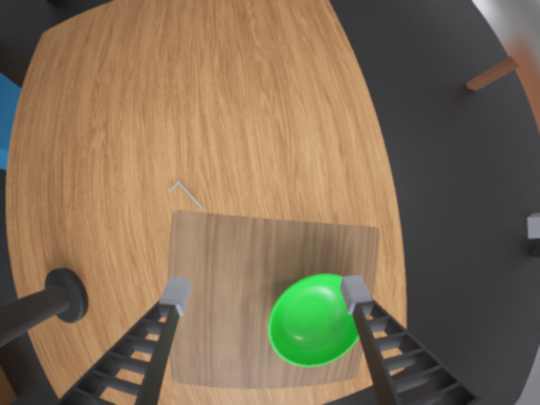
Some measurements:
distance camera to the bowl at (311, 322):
307 mm
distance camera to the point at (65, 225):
267 mm
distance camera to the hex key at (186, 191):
300 mm
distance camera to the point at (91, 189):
280 mm
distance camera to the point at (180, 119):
311 mm
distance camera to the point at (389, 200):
349 mm
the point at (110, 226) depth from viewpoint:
281 mm
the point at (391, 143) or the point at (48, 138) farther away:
the point at (391, 143)
